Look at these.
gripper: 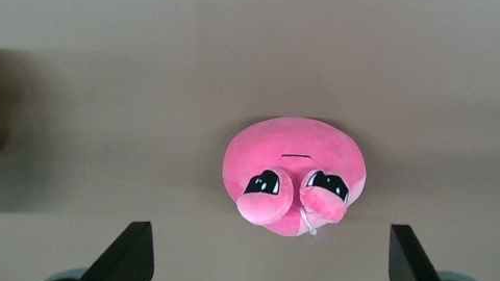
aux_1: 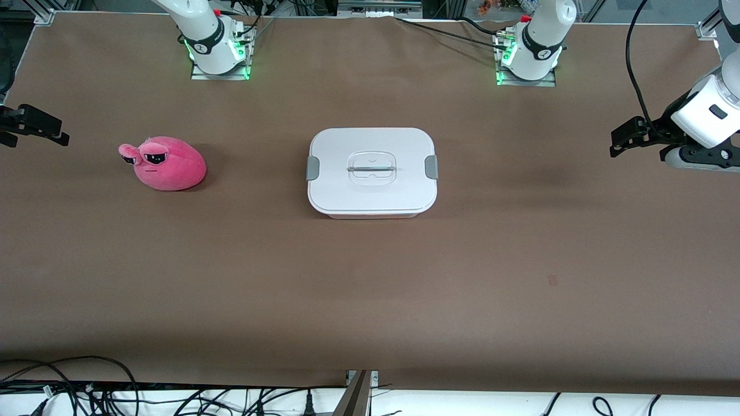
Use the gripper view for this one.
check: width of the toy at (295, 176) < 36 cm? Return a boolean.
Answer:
true
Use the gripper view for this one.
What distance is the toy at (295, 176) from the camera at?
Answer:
about 44.2 cm
